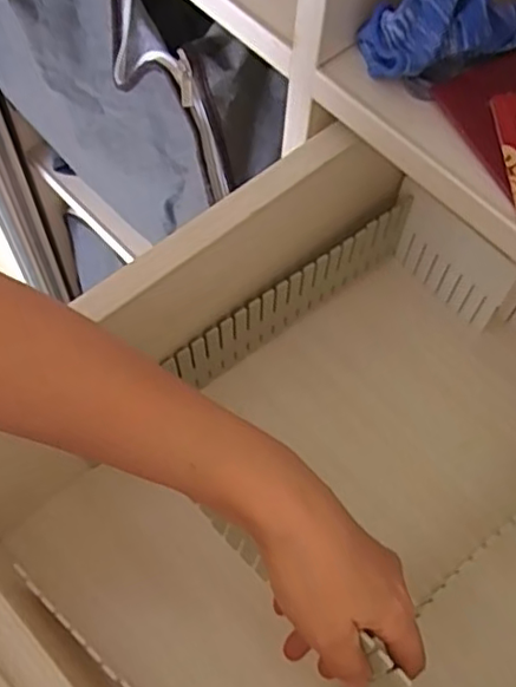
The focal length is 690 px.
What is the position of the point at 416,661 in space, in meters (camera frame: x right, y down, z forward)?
(0.081, 0.163, 0.341)

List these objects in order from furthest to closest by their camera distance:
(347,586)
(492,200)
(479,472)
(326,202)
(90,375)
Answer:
1. (479,472)
2. (326,202)
3. (492,200)
4. (347,586)
5. (90,375)

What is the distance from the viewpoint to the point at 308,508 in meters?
0.29

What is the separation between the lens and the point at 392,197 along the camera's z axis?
20.53 inches

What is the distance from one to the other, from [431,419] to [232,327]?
176 millimetres

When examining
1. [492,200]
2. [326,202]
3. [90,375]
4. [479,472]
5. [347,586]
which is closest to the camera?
[90,375]

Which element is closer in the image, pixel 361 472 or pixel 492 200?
pixel 492 200

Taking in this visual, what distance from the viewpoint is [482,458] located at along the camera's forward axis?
1.713ft

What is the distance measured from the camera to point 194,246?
0.40 meters

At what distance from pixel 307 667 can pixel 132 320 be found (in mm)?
250

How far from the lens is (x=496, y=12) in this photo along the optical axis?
1.335ft

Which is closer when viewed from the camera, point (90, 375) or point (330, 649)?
point (90, 375)

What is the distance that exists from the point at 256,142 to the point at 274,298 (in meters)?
0.13

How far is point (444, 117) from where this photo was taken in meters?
0.41

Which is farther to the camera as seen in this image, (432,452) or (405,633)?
(432,452)

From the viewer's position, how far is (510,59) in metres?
0.41

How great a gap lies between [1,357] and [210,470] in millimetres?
93

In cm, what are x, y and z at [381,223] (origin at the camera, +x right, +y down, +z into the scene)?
(9.4, -9.0, 53.2)

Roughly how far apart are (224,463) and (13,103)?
2.219 ft

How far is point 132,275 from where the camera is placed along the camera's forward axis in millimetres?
387

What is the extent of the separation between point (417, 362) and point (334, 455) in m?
0.10

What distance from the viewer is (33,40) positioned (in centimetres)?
69.5

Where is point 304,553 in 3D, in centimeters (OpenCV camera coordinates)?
(2.0, 9.2, 29.5)
